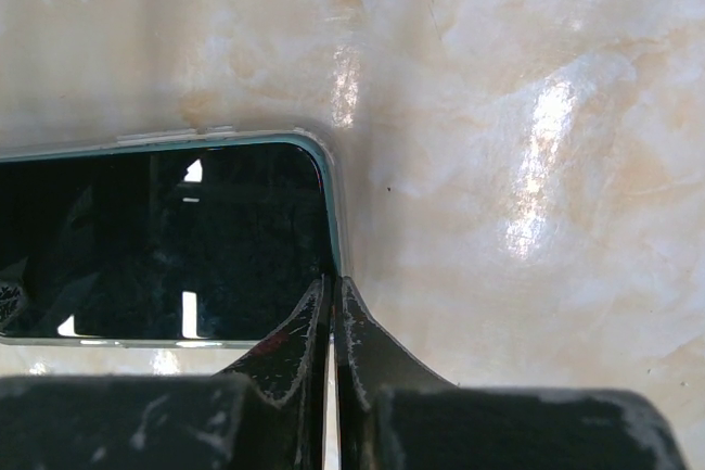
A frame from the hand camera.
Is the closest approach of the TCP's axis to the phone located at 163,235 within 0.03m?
Nope.
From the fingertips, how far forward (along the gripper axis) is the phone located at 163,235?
About 0.8in.
